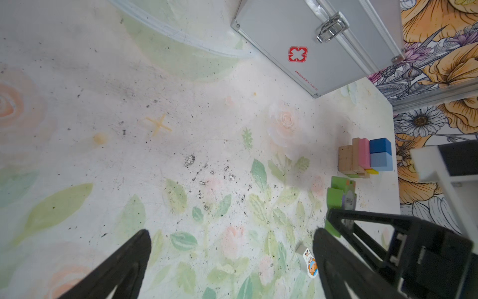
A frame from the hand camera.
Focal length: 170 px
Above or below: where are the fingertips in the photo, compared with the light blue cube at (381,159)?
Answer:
below
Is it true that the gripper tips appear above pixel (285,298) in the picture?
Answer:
yes
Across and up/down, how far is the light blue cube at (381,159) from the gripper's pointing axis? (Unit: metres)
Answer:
right by 0.322m and down by 0.101m
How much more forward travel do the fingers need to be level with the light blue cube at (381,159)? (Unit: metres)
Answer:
0.243m
